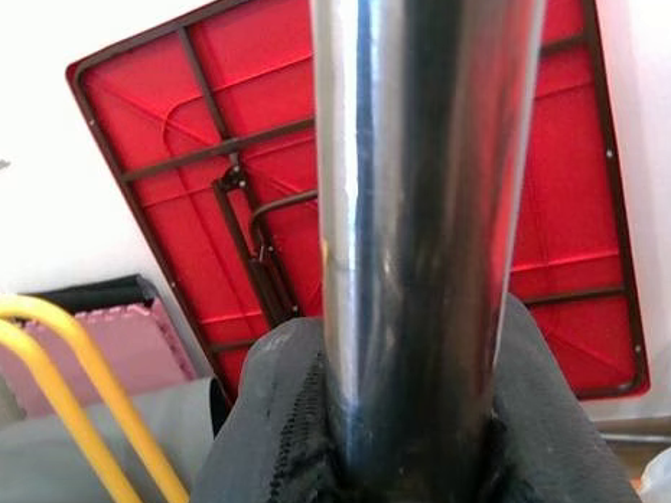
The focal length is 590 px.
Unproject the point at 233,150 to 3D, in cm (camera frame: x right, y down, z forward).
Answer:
(-17.9, -17.7, 102.8)

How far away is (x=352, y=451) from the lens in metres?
0.066

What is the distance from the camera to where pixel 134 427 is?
106.8 centimetres

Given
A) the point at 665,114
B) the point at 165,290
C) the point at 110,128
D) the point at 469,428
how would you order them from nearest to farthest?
the point at 469,428 < the point at 665,114 < the point at 110,128 < the point at 165,290

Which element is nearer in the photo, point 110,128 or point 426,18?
point 426,18

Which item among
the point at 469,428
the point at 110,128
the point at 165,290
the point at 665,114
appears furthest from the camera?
the point at 165,290

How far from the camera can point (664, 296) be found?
3.371 feet

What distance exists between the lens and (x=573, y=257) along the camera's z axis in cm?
97.2

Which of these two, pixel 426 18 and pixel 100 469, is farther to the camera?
pixel 100 469

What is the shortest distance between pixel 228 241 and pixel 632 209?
0.707m

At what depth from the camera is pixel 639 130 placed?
0.920m

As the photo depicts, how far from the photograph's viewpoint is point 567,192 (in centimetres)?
93.1

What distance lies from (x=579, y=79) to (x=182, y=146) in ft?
2.162

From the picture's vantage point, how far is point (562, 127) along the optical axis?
89.3cm

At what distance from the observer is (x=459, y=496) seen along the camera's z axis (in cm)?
6.7

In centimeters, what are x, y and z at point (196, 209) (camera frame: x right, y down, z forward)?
(-26.2, -7.9, 111.2)

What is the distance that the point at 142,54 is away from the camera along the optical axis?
0.996m

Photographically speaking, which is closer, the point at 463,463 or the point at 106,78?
the point at 463,463

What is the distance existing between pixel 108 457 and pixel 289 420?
1138 mm

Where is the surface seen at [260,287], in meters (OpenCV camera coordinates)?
(-0.137, 0.066, 1.075)

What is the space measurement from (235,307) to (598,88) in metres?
0.756

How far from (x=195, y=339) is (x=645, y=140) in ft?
3.171

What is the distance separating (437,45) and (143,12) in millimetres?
1077
